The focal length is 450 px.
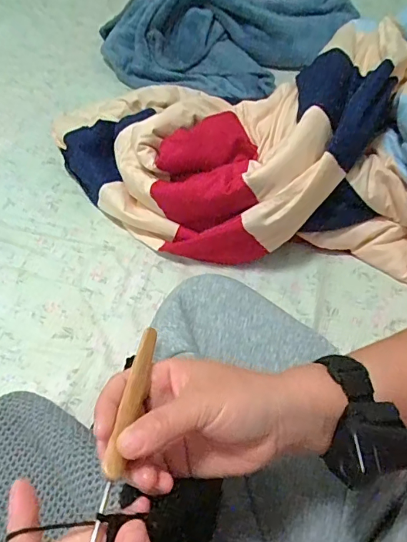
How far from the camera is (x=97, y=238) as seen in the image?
2.306 ft

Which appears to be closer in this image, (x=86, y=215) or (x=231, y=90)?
(x=86, y=215)

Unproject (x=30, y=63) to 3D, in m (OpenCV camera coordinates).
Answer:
(-0.373, -0.447, 0.997)

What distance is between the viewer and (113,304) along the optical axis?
24.91 inches

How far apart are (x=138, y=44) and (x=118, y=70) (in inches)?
2.67

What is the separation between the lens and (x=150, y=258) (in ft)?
2.247

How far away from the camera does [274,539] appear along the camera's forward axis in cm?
42.0

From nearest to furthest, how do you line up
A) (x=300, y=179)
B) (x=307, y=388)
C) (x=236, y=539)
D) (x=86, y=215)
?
(x=307, y=388) → (x=236, y=539) → (x=300, y=179) → (x=86, y=215)

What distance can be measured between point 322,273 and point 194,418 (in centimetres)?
46.4

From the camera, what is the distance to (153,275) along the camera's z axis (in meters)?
0.671

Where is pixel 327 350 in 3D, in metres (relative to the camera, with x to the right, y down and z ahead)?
(0.128, 0.083, 0.468)

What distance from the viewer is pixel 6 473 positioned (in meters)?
0.481

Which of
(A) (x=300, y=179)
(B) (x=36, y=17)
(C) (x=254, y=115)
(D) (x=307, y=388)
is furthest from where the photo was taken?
(B) (x=36, y=17)

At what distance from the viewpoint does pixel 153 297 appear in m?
0.647

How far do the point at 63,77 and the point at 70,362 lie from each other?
65.3 cm

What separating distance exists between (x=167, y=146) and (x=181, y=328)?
28.4cm

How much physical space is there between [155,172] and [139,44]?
0.475 m

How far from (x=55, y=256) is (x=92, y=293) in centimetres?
9.1

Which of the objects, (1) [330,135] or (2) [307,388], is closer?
(2) [307,388]

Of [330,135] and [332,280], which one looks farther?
[332,280]

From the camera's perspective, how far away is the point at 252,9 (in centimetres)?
94.0

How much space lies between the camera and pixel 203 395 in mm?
266

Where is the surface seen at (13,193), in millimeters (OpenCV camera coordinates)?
(-315, -129, 759)
